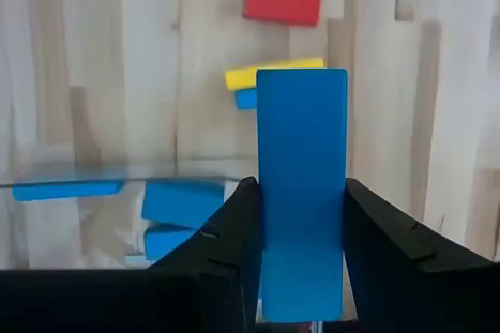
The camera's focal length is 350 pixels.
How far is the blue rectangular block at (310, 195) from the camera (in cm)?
9.5
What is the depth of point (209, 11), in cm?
27.8
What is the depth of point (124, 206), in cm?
29.8
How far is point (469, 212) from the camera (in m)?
0.327
